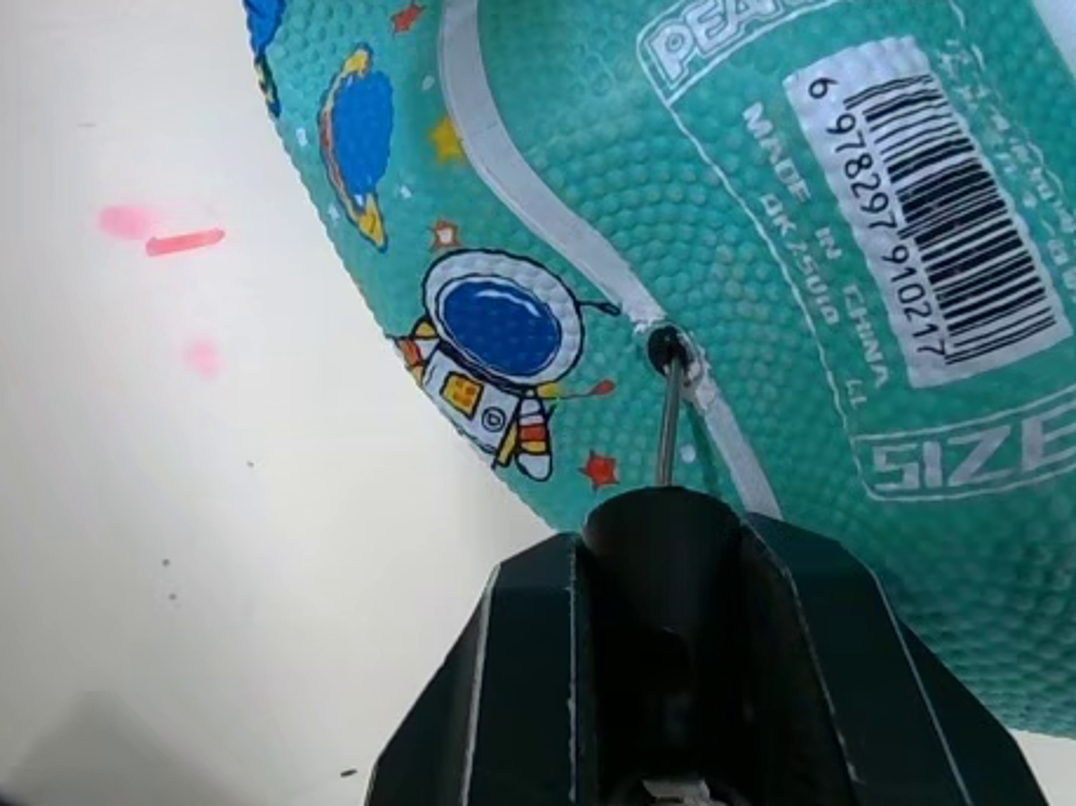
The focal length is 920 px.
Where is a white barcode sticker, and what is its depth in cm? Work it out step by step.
Position in the image: (959, 273)
Endpoints: (860, 48), (997, 368)
Size in pixels = sqrt((997 - 860)^2 + (368 - 48)^2) = 348 px
True size: about 3.6 cm
Depth = focal length * true size / size in pixels = 920 * 3.6 / 348 = 9.5 cm
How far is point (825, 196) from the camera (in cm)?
9.5
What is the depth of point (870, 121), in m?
0.093
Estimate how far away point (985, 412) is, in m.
0.091
